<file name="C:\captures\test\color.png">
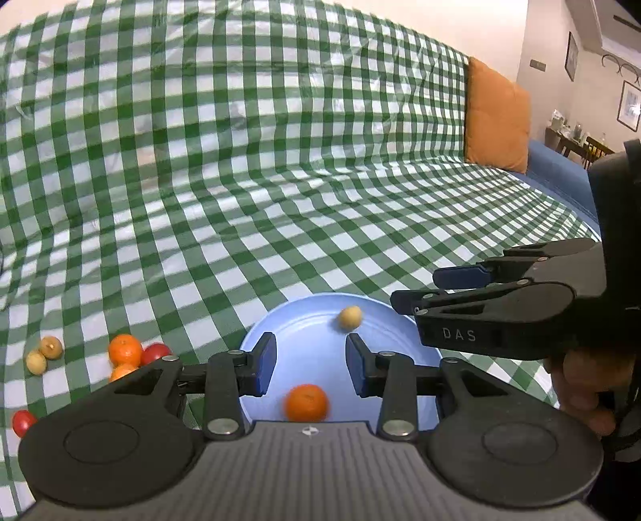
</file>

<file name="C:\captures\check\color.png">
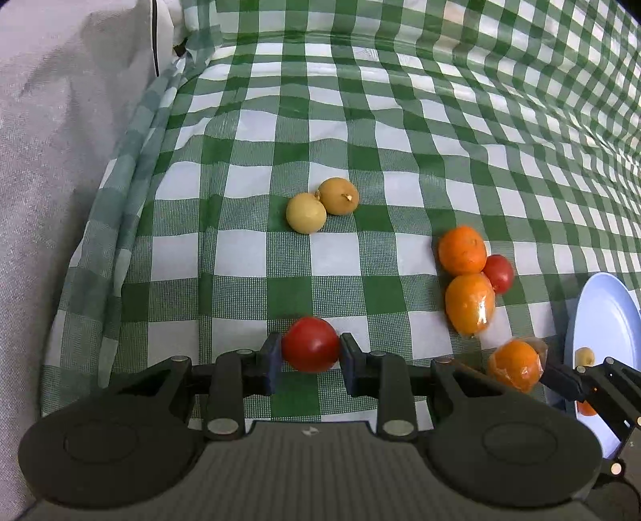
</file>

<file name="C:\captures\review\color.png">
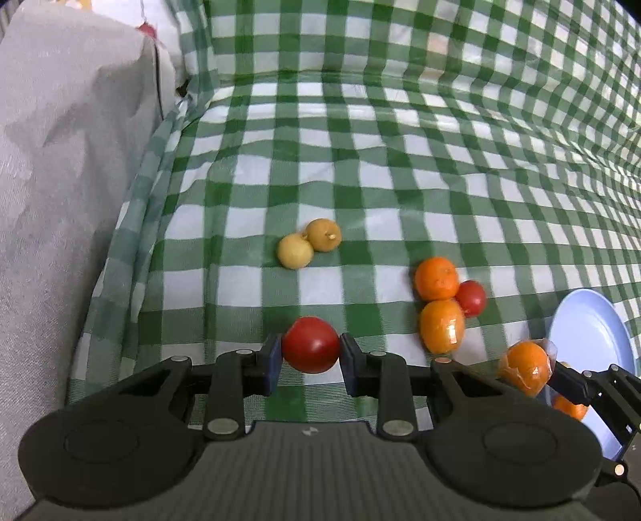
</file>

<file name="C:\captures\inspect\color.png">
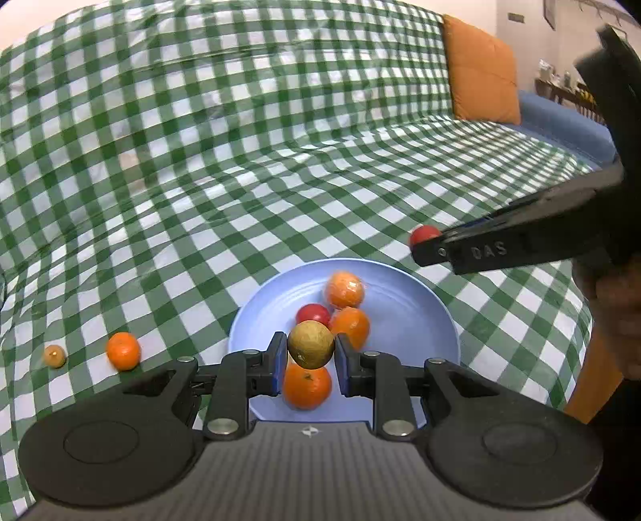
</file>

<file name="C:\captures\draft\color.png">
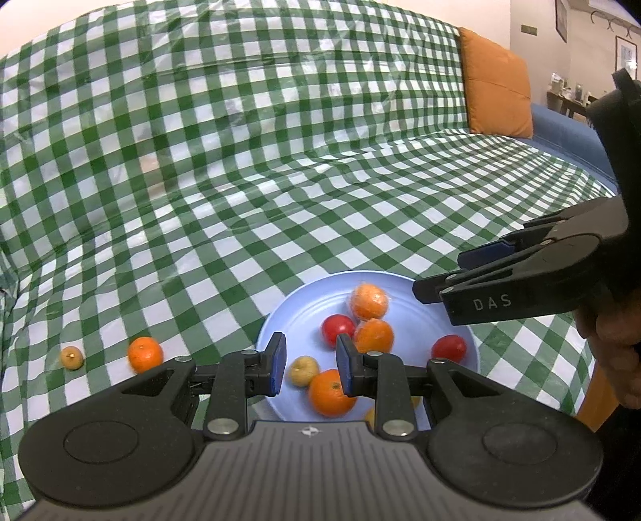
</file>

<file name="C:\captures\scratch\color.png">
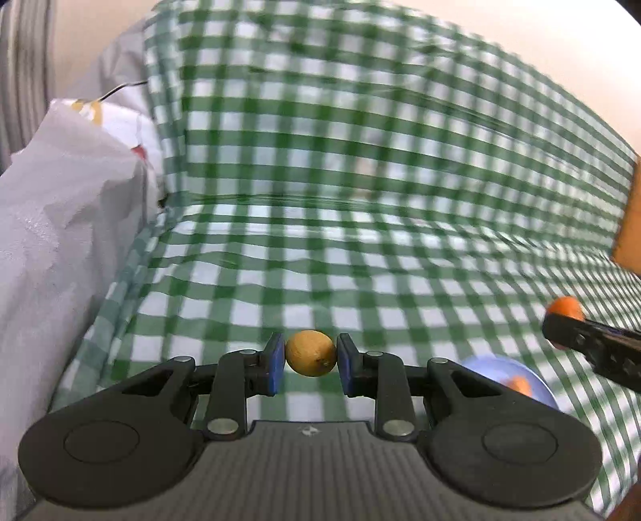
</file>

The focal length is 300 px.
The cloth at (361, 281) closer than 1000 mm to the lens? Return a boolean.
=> True
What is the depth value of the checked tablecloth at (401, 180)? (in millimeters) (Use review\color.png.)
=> 283 mm
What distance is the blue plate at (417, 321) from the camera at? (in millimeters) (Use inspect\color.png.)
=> 274 mm
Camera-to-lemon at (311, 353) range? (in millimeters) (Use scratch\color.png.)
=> 138 mm
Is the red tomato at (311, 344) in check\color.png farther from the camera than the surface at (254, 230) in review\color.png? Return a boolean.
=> False
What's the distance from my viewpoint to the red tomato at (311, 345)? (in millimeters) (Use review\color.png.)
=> 139 mm
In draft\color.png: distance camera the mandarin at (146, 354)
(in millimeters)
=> 241 mm
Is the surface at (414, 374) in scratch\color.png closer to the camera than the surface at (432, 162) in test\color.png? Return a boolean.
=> True
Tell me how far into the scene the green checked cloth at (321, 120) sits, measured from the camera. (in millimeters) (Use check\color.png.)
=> 240 mm
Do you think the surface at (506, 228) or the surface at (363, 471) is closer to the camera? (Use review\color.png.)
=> The surface at (363, 471)
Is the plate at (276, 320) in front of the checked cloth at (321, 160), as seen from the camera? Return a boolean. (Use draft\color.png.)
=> True
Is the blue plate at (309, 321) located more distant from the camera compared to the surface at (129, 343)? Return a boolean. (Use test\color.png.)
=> True
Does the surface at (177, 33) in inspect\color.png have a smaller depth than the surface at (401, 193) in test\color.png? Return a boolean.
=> True
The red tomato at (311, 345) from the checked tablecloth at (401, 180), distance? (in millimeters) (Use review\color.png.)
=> 211 mm
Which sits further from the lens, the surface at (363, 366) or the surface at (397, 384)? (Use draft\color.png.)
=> The surface at (363, 366)
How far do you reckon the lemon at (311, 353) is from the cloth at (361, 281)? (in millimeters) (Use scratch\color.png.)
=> 281 mm
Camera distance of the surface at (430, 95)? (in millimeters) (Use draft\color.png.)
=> 752 mm
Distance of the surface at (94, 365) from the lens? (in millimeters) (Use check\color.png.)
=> 127 mm
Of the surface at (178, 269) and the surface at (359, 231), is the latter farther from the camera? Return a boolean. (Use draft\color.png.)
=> True
